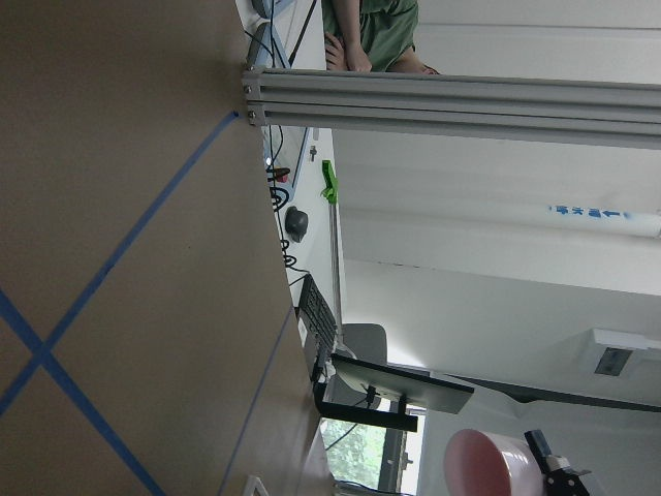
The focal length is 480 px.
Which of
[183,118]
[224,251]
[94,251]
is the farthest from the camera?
[224,251]

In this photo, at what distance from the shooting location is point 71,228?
1.132ft

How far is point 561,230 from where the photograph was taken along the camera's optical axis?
8.318 ft

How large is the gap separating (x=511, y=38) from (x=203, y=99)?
217.6 cm

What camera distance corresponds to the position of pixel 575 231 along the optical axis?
251.9cm

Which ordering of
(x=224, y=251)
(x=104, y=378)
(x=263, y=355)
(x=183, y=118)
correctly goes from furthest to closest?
(x=263, y=355), (x=224, y=251), (x=183, y=118), (x=104, y=378)

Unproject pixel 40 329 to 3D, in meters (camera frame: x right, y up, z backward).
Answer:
(-0.199, -0.054, -0.328)

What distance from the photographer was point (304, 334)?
110.2cm

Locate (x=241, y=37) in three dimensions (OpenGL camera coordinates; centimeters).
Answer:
(-10.5, 24.9, -56.1)

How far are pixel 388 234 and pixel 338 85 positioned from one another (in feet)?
6.948

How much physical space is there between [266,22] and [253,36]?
0.306 feet

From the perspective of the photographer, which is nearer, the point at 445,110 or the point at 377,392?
the point at 445,110

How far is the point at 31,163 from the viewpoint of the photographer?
30.7 cm

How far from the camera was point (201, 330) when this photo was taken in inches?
21.79

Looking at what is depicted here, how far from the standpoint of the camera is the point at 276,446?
859 mm

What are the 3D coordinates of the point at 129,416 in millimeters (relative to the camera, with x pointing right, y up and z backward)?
(-182, -150, -434)

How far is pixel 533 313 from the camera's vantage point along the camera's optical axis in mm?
2483

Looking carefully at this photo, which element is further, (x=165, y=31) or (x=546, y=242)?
(x=546, y=242)

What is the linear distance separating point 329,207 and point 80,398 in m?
1.158

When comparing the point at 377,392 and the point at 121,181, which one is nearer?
the point at 121,181

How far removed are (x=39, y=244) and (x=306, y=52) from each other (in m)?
0.930

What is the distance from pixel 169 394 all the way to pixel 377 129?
375 millimetres

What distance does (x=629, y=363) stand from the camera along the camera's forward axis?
97.15 inches
